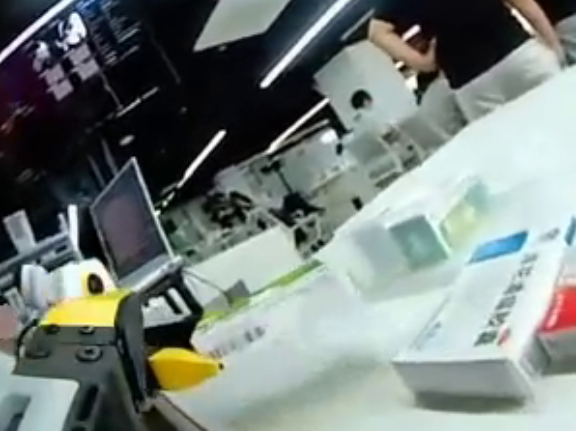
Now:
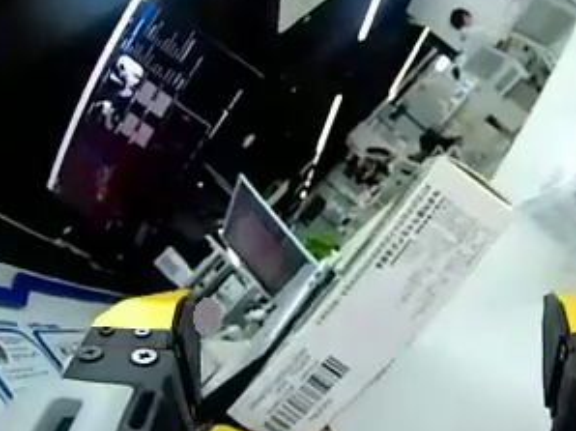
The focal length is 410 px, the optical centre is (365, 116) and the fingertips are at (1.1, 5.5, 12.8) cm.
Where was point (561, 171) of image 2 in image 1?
[386, 210]
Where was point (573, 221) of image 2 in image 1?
[384, 248]
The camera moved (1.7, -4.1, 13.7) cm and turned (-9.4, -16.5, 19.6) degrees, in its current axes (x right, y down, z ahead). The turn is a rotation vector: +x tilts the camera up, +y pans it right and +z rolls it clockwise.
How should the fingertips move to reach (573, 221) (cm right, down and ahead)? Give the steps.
In image 1: (384, 248)
Lens distortion: too large to triangulate
Depth by eye ≈ 27.3 cm
Right of the camera ≈ 15.6 cm
Down from the camera ≈ 7.9 cm
From the fingertips = (right, down, depth) - fingertips = (15.6, 7.9, 27.3) - (1.1, 5.5, 12.8) = (14.5, 2.4, 14.5) cm
Is that point where the fingertips would close? no
